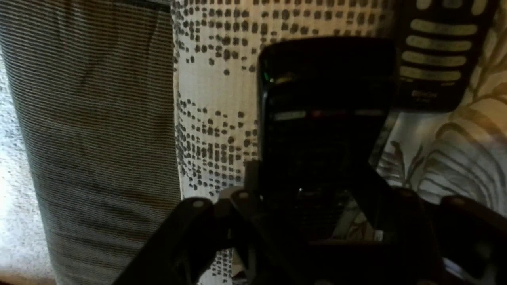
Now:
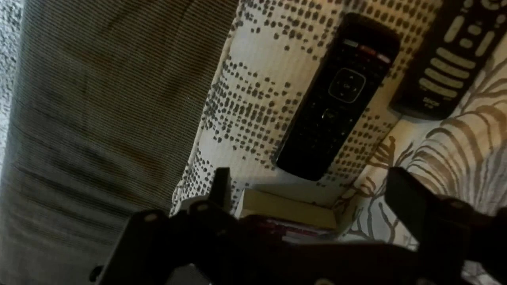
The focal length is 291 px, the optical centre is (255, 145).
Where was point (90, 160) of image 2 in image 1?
[110, 213]
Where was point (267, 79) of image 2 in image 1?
[217, 113]
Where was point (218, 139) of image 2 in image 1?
[194, 186]
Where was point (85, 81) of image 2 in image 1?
[80, 142]
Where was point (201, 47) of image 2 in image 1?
hidden
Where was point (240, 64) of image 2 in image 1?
[188, 101]
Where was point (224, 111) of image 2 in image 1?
[189, 155]
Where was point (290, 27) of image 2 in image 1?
[223, 47]
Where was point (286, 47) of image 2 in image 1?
[226, 71]
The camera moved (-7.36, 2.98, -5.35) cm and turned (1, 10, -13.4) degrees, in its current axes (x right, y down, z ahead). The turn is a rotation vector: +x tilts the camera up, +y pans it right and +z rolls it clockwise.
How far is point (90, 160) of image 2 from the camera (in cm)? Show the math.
Match in image 1: (110, 213)
Lens distortion: small
Without the rotation = (110, 213) rotated by (-1, -10, 13.4) degrees = (25, 180)
Parallax in x = 25 - 90 = -65 px
Pixels from centre = 25 - 255 = -230 px
Depth = (focal length * move right - pixels from centre * move ahead) / parallax = (291 * (-7.36) - (-230) * (-5.35)) / (-65) = (-2141.76 - 1230.5) / (-65) = -3372.26 / (-65) = 51.9 cm
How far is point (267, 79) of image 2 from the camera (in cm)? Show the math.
Match in image 1: (217, 113)
Lens distortion: small
Without the rotation = (217, 113) rotated by (-1, -10, 13.4) degrees = (173, 103)
Parallax in x = 173 - 267 = -94 px
Pixels from centre = 173 - 255 = -82 px
Depth = (focal length * move right - pixels from centre * move ahead) / parallax = (291 * (-7.36) - (-82) * (-5.35)) / (-94) = (-2141.76 - 438.7) / (-94) = -2580.46 / (-94) = 27.5 cm
